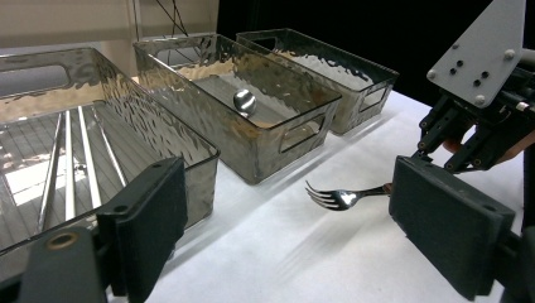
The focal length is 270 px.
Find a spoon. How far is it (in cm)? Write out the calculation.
Location: (244, 97)
Edge pixels: (235, 93), (254, 112)
Size in the image = √((254 - 235)² + (112 - 93)²) = 27 px
Actual size ≈ 4.0 cm
Depth = focal length · actual size / size in the image = 270 · 4.0 / 27 = 40.0 cm
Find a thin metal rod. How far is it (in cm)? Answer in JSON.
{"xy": [49, 191], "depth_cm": 25.1}
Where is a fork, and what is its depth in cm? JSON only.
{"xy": [337, 200], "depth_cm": 25.7}
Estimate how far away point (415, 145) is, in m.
0.435
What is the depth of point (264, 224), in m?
0.267
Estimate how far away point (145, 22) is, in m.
1.343
